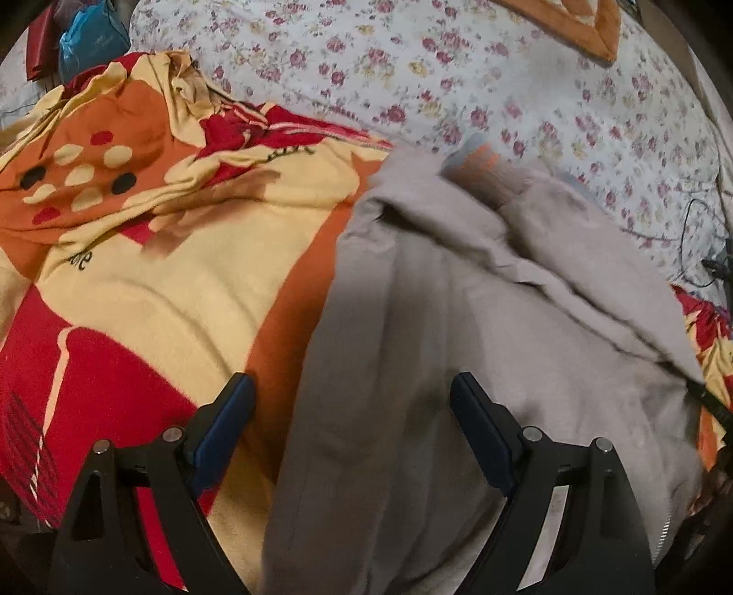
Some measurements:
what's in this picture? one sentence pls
A gripper's two fingers are over a grey garment lying on a red, yellow and orange blanket, with a white flower-print fabric behind.

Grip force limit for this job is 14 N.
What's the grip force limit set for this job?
14 N

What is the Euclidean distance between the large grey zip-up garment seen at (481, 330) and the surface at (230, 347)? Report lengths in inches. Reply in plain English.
The vector from the large grey zip-up garment seen at (481, 330) to the surface at (230, 347) has a length of 5 inches.

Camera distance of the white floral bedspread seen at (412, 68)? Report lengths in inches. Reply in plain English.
The depth of the white floral bedspread seen at (412, 68) is 11 inches.

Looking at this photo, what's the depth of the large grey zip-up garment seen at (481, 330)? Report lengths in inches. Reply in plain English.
From where the picture was taken, the large grey zip-up garment seen at (481, 330) is about 5 inches away.

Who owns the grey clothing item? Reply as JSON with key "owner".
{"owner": "can't tell from the photo"}

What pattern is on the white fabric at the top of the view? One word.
floral

